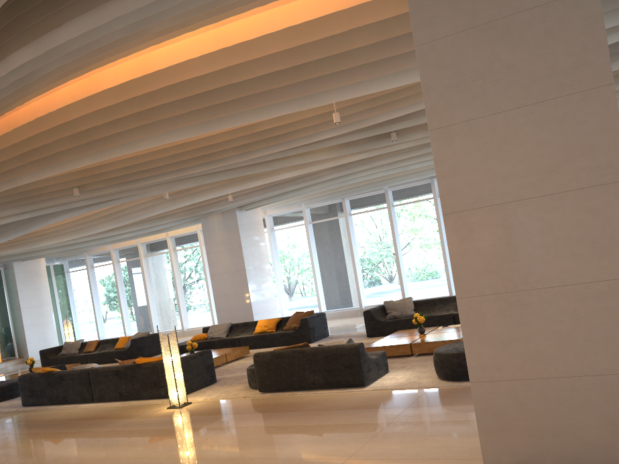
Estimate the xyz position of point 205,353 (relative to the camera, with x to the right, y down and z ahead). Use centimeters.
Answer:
(-169, 198, 970)

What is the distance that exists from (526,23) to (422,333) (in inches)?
263

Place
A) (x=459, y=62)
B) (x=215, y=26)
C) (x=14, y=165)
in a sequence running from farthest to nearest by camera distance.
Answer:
(x=14, y=165) > (x=215, y=26) > (x=459, y=62)

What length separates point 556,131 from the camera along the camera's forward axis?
395cm

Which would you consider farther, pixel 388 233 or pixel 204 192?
pixel 388 233

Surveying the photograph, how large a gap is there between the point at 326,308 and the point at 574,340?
14.5 meters

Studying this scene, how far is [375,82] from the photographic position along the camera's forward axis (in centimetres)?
685

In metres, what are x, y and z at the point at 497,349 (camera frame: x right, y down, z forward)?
(1.35, 0.84, 4.16)

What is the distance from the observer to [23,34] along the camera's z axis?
453cm

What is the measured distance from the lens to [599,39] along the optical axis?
150 inches

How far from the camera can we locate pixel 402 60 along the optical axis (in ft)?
21.2

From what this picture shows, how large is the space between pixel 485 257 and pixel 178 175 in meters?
6.91

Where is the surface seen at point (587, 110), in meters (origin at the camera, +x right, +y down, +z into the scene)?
(1.81, -0.80, 3.85)

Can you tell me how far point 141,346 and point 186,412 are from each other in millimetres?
7876

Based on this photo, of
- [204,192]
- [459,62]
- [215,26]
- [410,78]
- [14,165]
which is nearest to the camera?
[459,62]

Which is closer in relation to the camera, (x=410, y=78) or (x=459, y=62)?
(x=459, y=62)

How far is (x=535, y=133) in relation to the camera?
4012 millimetres

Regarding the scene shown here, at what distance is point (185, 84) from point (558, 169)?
434cm

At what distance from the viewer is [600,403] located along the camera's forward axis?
12.6 feet

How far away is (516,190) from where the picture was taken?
13.4 ft

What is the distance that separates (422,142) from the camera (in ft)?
34.9

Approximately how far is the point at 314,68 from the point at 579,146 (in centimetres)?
337
